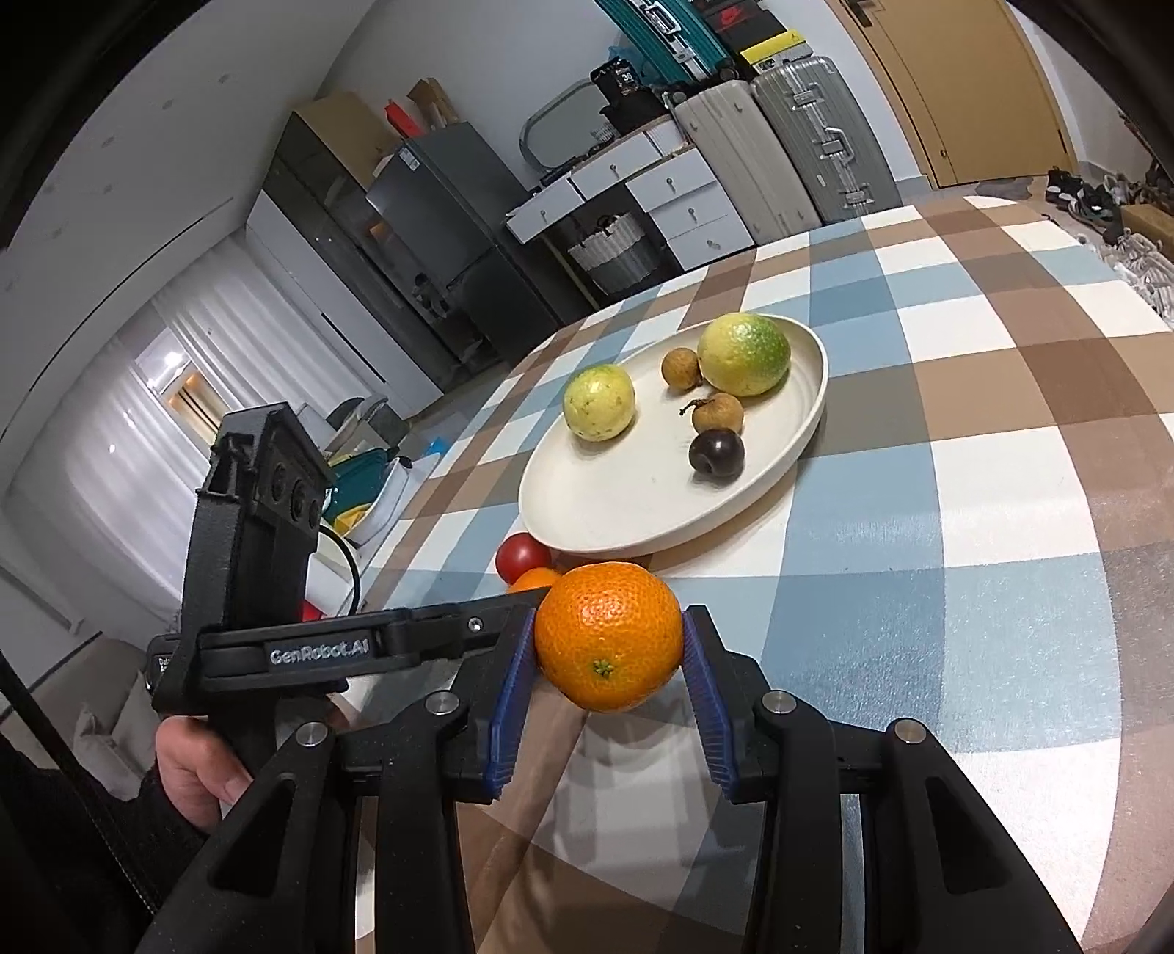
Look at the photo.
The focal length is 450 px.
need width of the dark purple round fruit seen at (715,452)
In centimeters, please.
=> 2.7 centimeters
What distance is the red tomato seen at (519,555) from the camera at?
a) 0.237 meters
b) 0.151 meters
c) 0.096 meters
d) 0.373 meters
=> a)
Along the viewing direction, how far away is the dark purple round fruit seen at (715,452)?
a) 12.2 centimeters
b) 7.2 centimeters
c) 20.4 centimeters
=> c)
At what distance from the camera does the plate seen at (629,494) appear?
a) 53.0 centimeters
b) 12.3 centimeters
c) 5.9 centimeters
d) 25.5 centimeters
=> d)
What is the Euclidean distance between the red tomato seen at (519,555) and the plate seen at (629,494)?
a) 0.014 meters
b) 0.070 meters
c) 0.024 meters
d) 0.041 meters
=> b)
